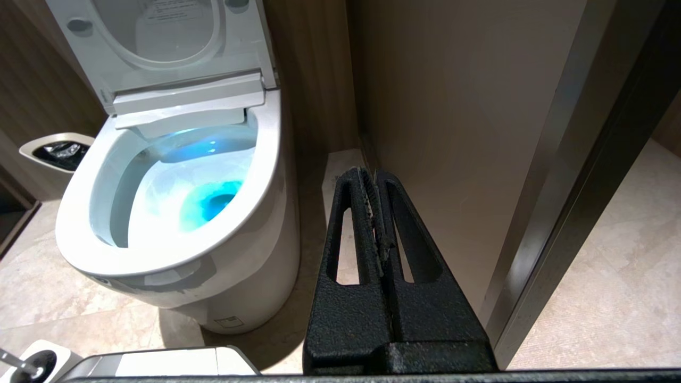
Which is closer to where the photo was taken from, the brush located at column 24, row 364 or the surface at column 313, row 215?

The brush located at column 24, row 364 is closest.

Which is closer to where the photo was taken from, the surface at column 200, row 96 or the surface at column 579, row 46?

The surface at column 579, row 46 is closest.

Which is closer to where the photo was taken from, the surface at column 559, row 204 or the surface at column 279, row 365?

The surface at column 559, row 204 is closest.

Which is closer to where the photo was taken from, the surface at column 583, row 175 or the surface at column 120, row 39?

The surface at column 583, row 175 is closest.

